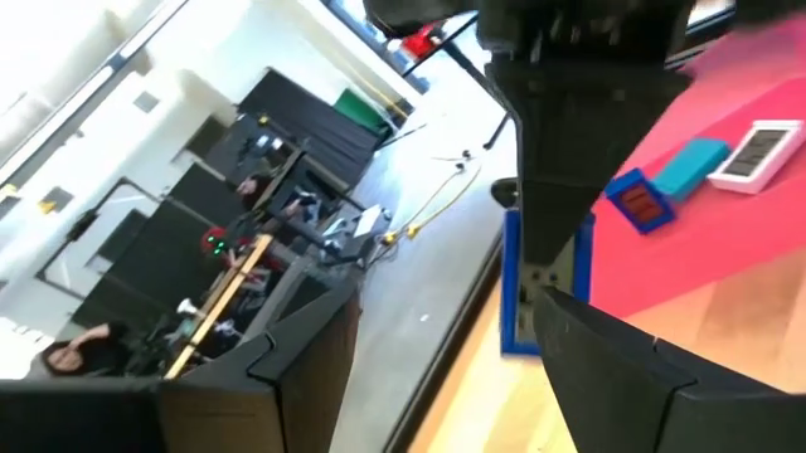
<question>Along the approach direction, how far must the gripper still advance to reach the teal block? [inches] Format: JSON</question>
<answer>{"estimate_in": 10.4}</answer>
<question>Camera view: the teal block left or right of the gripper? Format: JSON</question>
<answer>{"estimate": "right"}</answer>
